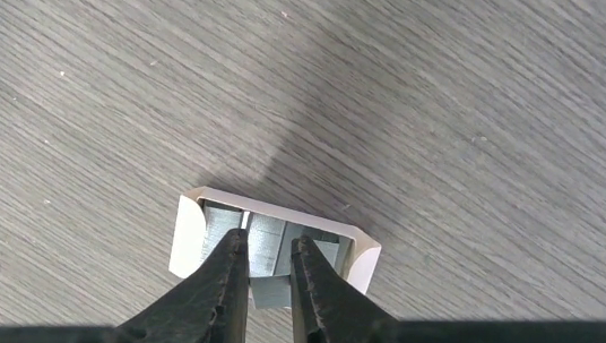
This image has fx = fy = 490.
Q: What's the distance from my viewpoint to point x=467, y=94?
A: approx. 6.1 inches
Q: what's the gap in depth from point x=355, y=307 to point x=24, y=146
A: approx. 3.3 inches
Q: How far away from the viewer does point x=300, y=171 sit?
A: approx. 6.6 inches
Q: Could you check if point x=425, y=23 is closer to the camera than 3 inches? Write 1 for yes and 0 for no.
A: 0
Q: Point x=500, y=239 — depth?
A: approx. 6.6 inches
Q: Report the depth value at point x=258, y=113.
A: approx. 6.4 inches
